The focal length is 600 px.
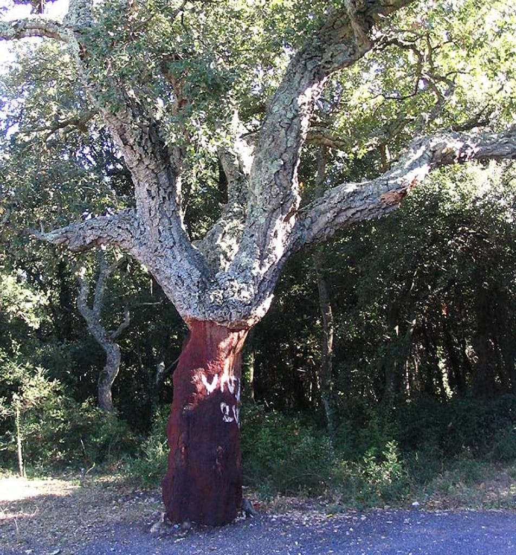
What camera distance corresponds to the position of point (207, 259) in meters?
7.11

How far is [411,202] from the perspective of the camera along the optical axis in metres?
10.6

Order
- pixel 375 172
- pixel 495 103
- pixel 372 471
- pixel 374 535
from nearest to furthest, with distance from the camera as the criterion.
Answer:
pixel 374 535
pixel 372 471
pixel 495 103
pixel 375 172

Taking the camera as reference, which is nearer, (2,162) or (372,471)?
(372,471)

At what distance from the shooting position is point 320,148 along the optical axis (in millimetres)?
11531

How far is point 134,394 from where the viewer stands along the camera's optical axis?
15.0m

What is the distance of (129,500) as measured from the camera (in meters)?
7.95

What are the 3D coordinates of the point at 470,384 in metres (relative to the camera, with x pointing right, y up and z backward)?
(4.66, -2.33, -13.08)

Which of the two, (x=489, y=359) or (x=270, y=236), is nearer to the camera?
(x=270, y=236)

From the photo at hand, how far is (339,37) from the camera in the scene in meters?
7.36

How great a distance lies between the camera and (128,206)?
38.5 feet

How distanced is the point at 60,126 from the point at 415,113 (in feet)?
20.0

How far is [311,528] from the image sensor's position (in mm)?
5984

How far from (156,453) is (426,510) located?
390 cm

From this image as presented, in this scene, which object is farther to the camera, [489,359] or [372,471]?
[489,359]

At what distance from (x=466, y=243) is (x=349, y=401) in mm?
3715

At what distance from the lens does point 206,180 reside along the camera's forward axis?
12.4 metres

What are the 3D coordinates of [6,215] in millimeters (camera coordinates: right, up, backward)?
(-3740, 914, -8875)

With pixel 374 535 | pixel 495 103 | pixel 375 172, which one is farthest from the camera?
pixel 375 172

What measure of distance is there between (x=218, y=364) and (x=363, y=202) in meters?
2.39

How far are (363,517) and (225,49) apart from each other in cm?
617

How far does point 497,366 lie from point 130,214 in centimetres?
863

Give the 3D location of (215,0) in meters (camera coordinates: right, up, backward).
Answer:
(-0.55, 3.65, -7.88)
